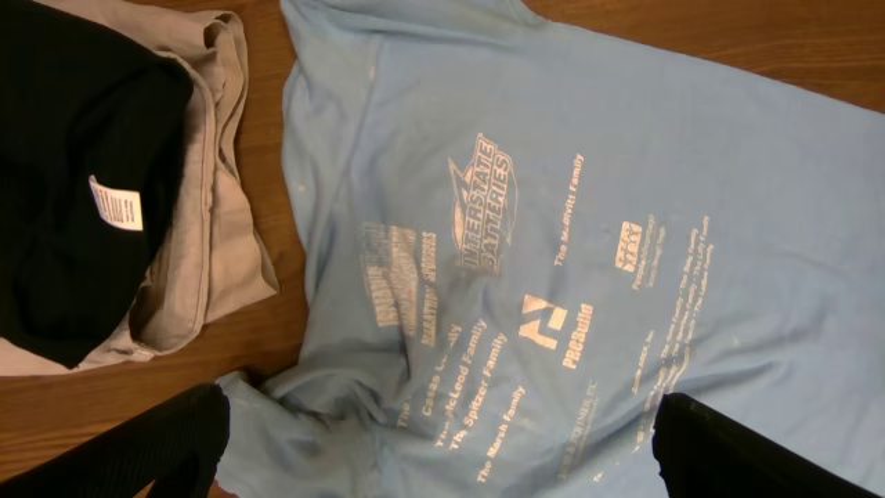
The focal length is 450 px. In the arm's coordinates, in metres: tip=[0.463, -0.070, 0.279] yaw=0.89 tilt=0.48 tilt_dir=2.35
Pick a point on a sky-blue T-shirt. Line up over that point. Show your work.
Sky-blue T-shirt: pixel (588, 205)
Where the gripper would land: (424, 297)
Error right in the picture ≈ 0.141 m
Error up in the picture ≈ 0.081 m
Picture right, in the arm's axes = (cos(yaw), sin(yaw)) = (cos(0.89), sin(0.89)) = (0.629, 0.777)
Picture up, in the arm's axes = (-sin(yaw), cos(yaw)) = (-0.777, 0.629)
Move = error right × picture right + error up × picture up = 0.141 × (0.629, 0.777) + 0.081 × (-0.777, 0.629) = (0.026, 0.161) m
Target = tip + move = (0.463, -0.070) + (0.026, 0.161) = (0.489, 0.091) m
Length of the move = √(0.026² + 0.161²) = 0.163 m
Lined up before moving (within 0.02 m)? 0.163 ≥ 0.02, so no
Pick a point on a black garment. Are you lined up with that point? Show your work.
Black garment: pixel (93, 91)
Where the gripper would land: (424, 297)
Error right in the picture ≈ -0.208 m
Error up in the picture ≈ 0.133 m
Picture right, in the arm's axes = (cos(yaw), sin(yaw)) = (cos(0.89), sin(0.89)) = (0.629, 0.777)
Picture up, in the arm's axes = (-sin(yaw), cos(yaw)) = (-0.777, 0.629)
Move = error right × picture right + error up × picture up = -0.208 × (0.629, 0.777) + 0.133 × (-0.777, 0.629) = (-0.234, -0.078) m
Target = tip + move = (0.463, -0.070) + (-0.234, -0.078) = (0.229, -0.148) m
Length of the move = √((-0.234)² + (-0.078)²) = 0.247 m
Lined up (within 0.02 m)? 0.247 ≥ 0.02, so no
